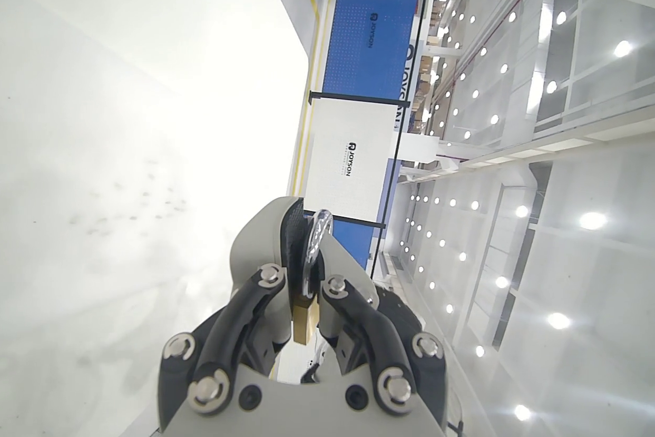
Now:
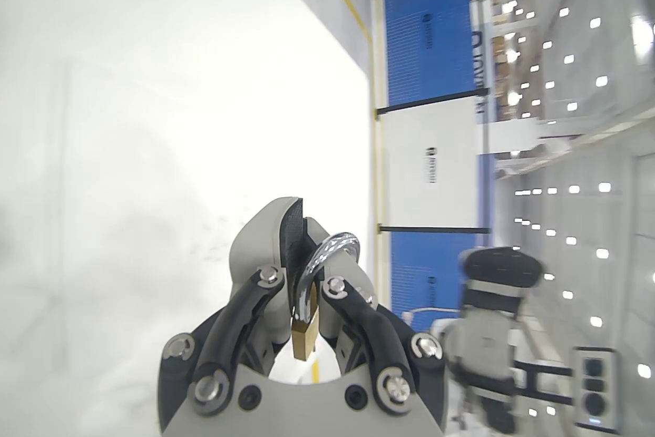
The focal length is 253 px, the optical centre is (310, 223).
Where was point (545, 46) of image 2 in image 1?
[460, 77]
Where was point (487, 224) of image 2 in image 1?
[384, 220]
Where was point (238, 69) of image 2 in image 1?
[172, 8]
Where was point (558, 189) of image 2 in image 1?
[441, 200]
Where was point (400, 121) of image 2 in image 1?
[330, 110]
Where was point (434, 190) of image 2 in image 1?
[348, 182]
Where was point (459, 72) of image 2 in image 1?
[389, 79]
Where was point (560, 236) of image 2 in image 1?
[435, 238]
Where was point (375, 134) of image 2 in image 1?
[305, 117]
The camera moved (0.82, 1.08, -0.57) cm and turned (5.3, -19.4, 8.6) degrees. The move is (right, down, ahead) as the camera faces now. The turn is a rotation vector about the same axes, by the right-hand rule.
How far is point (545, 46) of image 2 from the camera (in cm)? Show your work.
Match in image 1: (460, 77)
Lens distortion: too large to triangulate
Depth by eye ≈ 385.9 cm
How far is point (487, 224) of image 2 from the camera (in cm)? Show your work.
Match in image 1: (384, 220)
Lens distortion: small
With the camera's turn undone = (384, 220) rotated by (-5.3, 19.4, -8.6) degrees = (492, 225)
Disparity in x = 492 − 487 = 5 px, too small to triangulate
Depth by eye ≈ 266.3 cm
